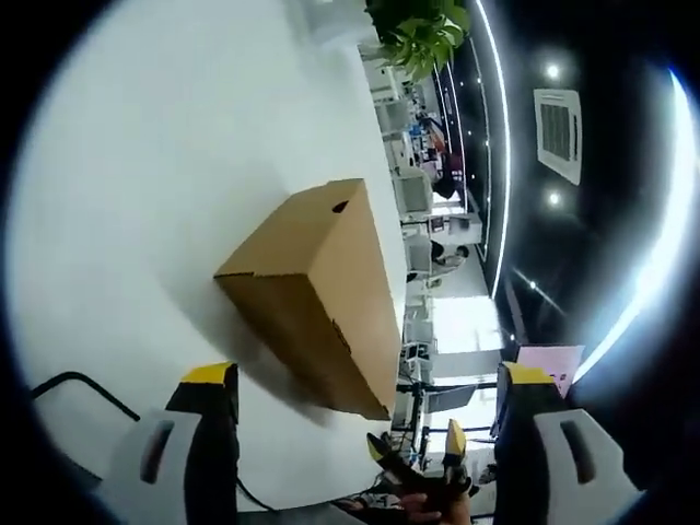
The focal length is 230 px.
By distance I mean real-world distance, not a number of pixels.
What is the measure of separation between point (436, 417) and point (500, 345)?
7.459ft

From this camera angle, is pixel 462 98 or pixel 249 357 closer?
pixel 249 357

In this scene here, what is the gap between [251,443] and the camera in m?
0.147

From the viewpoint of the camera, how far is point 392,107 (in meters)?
2.441

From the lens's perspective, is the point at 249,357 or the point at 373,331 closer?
the point at 249,357

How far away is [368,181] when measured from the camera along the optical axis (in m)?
0.612

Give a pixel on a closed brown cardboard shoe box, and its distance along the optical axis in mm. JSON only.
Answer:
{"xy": [312, 290], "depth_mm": 125}

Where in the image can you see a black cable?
[76,375]

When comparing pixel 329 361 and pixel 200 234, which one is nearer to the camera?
pixel 200 234

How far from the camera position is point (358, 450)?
0.391m

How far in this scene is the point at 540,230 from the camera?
2881mm

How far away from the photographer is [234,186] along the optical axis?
0.171m

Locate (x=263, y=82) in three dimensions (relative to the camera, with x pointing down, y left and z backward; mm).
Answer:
(-215, 118, -188)

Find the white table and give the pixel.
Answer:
(142, 164)

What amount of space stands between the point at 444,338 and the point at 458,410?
5.888 ft

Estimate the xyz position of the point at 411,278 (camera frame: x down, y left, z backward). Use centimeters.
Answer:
(18.8, -73.0, -344.7)

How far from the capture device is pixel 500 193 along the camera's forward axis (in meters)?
4.459

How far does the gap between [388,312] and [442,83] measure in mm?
7017

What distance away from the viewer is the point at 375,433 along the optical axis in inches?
20.83

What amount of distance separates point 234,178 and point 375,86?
299.2 cm
